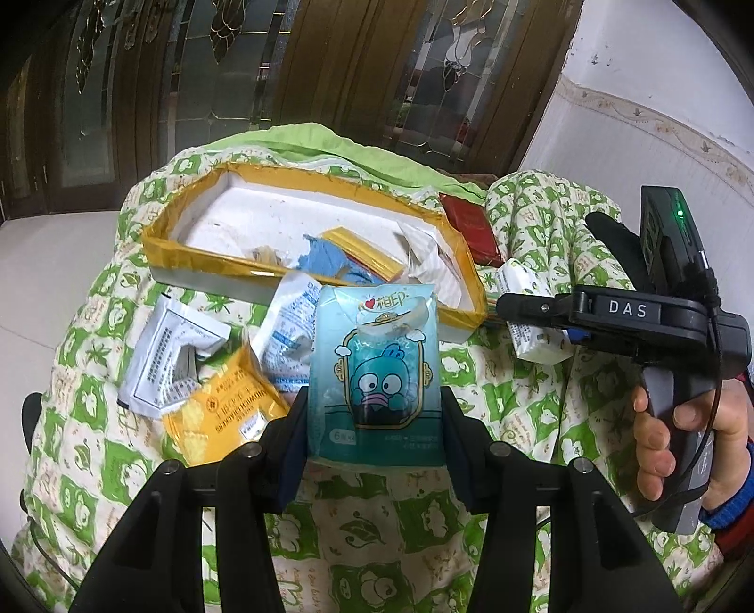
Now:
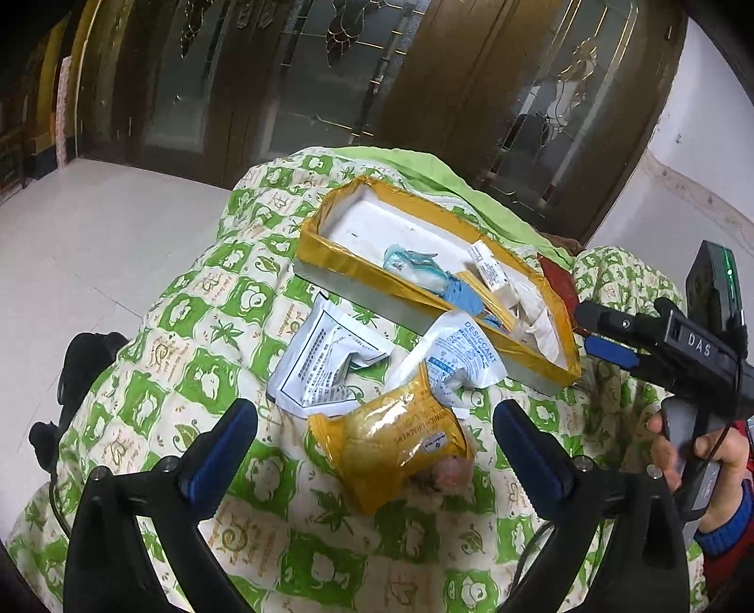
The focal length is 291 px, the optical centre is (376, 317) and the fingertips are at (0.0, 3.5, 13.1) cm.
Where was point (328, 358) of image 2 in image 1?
[173, 355]
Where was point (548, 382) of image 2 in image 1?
[449, 329]
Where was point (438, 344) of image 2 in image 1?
[280, 315]
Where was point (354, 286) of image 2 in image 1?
[202, 276]
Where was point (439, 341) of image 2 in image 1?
[282, 311]
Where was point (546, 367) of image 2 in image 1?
[442, 312]
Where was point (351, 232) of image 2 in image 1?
[214, 222]
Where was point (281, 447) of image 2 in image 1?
[139, 450]
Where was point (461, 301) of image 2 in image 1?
[319, 260]
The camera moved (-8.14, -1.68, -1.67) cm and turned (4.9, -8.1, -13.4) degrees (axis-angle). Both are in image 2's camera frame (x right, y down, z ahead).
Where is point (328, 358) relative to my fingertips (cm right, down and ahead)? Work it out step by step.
Same point in image 1: (173, 355)
Lens distortion: too large to triangulate
Estimated depth ≈ 18.3 cm
Right of the camera = (x - centre x) · depth / focal length = (328 - 376) · 18.3 / 291 = -3.0 cm
Down from the camera = (y - centre y) · depth / focal length = (358 - 317) · 18.3 / 291 = 2.6 cm
From the fingertips = (right, down, depth) - fingertips = (-3.0, 2.6, 18.3) - (0.0, 3.5, 13.1) = (-3.0, -0.9, 5.2) cm
Is that point where the fingertips would close? no
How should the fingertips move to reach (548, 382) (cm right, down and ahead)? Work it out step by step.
Same point in image 1: (449, 329)
Lens distortion: too large to triangulate
Estimated depth ≈ 24.4 cm
Right of the camera ≈ 16.9 cm
Down from the camera ≈ 6.4 cm
From the fingertips = (right, down, depth) - fingertips = (16.9, 6.4, 24.4) - (0.0, 3.5, 13.1) = (16.9, 2.9, 11.3) cm
Is that point where the fingertips would close? no
